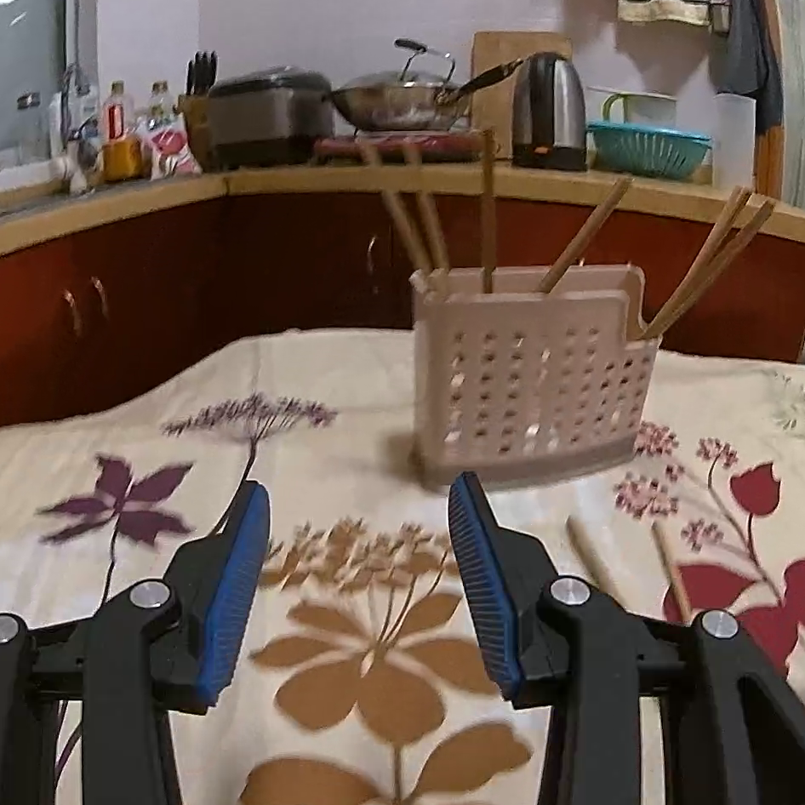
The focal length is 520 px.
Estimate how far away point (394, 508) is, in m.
0.35
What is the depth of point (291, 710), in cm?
20.8
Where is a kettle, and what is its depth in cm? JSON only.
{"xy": [550, 102], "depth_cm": 79.5}
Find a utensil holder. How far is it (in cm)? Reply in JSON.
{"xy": [531, 386], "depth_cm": 33.0}
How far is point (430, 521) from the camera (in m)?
0.34
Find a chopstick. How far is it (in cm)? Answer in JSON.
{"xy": [403, 225], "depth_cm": 28.9}
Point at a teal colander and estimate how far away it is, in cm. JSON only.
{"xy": [635, 149], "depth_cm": 87.7}
